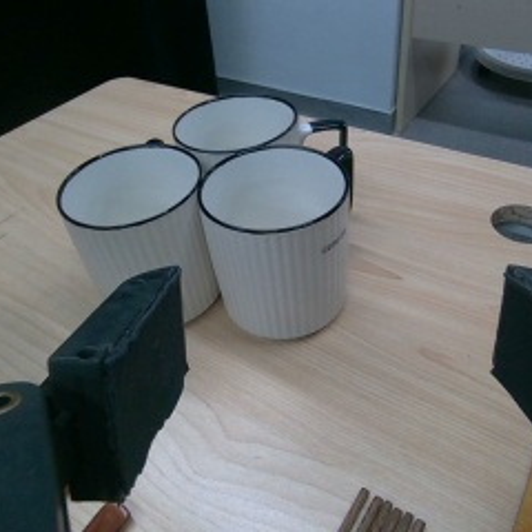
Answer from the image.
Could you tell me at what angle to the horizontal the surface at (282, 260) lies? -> 89 degrees
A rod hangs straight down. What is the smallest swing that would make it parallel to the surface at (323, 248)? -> 1 degree
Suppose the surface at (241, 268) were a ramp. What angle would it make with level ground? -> 88 degrees
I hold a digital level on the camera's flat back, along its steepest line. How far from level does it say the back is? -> 47 degrees
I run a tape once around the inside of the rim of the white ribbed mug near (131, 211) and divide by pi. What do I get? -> 3 inches
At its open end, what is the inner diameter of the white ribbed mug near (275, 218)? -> 3 inches
